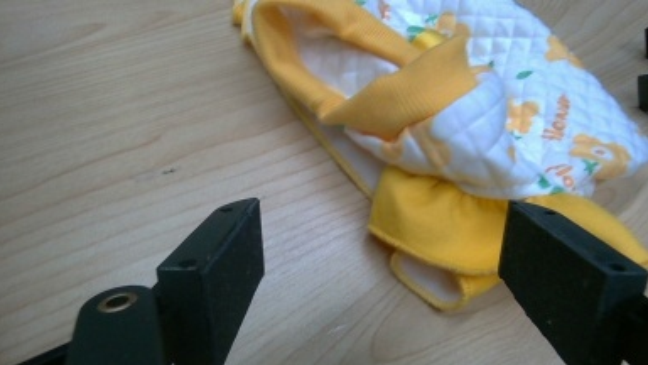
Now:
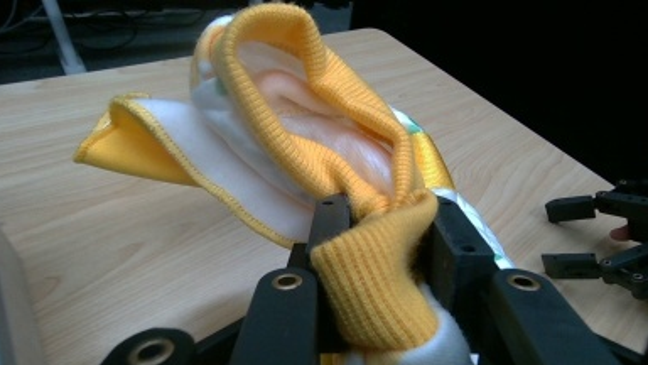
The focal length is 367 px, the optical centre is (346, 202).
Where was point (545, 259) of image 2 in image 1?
[643, 80]
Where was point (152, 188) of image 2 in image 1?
out of view
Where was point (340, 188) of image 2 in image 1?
out of view
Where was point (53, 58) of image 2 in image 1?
out of view
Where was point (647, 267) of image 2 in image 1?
moved
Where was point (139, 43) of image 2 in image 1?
out of view
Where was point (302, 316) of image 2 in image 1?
on the gripper
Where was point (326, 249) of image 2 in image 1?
moved
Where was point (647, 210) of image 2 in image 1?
out of view
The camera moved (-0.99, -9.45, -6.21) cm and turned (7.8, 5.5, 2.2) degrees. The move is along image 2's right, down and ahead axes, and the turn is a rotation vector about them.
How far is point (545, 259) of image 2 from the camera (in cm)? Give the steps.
Same point in image 1: (643, 80)
Lens distortion: small
Corrected for the turn = (643, 80) rotated by (-7.8, -5.5, -2.2) degrees = (577, 130)
Parallax in y = 130 - 259 = -129 px
Pixels from centre = 130 - 202 = -72 px
Depth = (focal length × move down - pixels from centre × move ahead) / parallax = (367 × (-9.45) - (-72) × (-6.21)) / (-129) = (-3468.15 - 447.12) / (-129) = -3915.27 / (-129) = 30.4 cm
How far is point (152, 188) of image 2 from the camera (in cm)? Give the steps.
Same point in image 1: out of view, so can't triangulate
Estimated depth ≈ 29.2 cm
